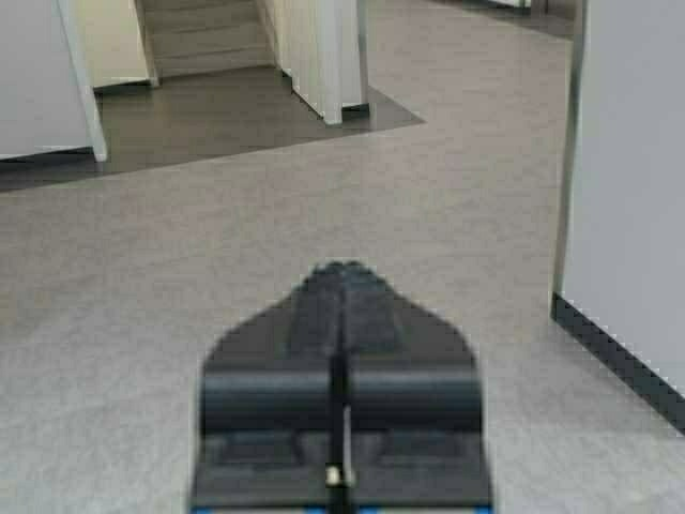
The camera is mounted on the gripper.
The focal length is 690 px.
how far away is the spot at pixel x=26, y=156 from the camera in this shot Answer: 138.7in.
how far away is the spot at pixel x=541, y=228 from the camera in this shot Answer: 102.0in.
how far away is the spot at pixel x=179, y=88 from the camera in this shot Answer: 191.9in.
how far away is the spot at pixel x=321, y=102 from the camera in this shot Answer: 157.5in.
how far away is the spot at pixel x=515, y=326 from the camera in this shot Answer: 79.8in.
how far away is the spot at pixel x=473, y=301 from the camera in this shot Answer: 85.2in.
